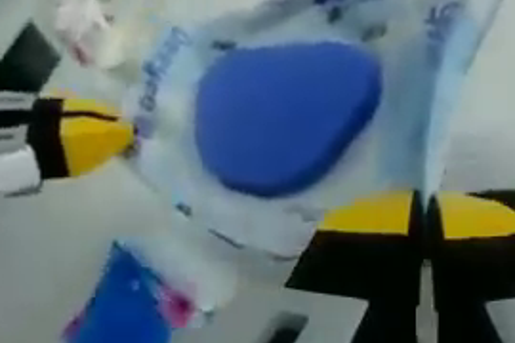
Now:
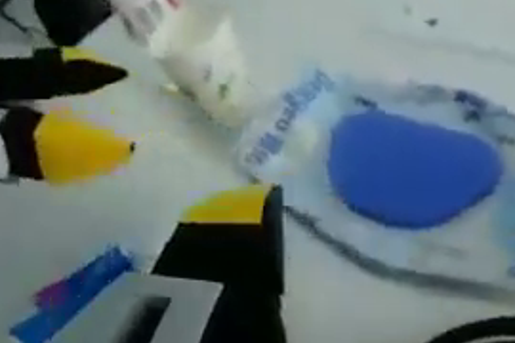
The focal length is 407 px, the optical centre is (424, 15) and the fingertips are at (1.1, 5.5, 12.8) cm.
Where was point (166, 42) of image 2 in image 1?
[115, 52]
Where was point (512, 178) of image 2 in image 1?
[392, 79]
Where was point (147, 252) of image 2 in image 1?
[145, 246]
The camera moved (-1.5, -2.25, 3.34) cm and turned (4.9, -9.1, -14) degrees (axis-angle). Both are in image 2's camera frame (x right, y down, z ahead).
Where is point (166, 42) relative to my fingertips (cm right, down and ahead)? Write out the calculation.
In image 1: (115, 52)
Lens distortion: too large to triangulate
Depth by eye ≈ 26.5 cm
Right of the camera ≈ -19.6 cm
Down from the camera ≈ 2.1 cm
From the fingertips = (right, down, depth) - fingertips = (-19.6, 2.1, 26.5) - (1.1, 5.5, 12.8) = (-20.7, -3.4, 13.7) cm
Is that point where the fingertips would close? no
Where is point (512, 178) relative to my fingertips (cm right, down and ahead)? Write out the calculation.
In image 1: (392, 79)
Lens distortion: too large to triangulate
Depth by eye ≈ 20.9 cm
Right of the camera ≈ 4.9 cm
Down from the camera ≈ 9.0 cm
From the fingertips = (right, down, depth) - fingertips = (4.9, 9.0, 20.9) - (1.1, 5.5, 12.8) = (3.8, 3.5, 8.1) cm
Is that point where the fingertips would close? no
